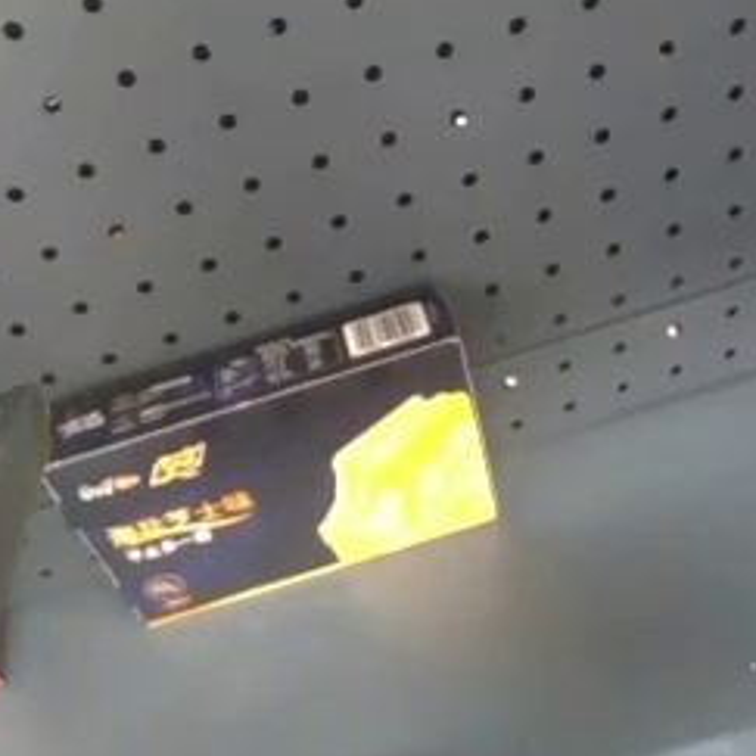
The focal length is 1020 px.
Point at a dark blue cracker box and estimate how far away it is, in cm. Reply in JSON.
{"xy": [259, 465], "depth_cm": 39.4}
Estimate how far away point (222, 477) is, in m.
0.396
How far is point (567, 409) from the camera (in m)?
0.461
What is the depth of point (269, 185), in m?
0.355
